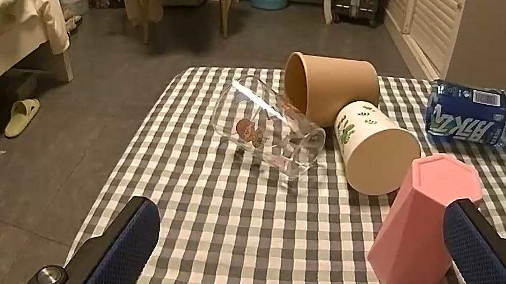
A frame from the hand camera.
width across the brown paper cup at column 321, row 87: 0.075 m
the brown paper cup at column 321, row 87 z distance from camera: 0.360 m
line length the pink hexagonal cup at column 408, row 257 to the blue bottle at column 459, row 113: 0.208 m
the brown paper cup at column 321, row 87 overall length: 0.113 m
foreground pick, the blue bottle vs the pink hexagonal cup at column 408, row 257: the pink hexagonal cup
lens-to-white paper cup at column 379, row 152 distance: 0.301 m
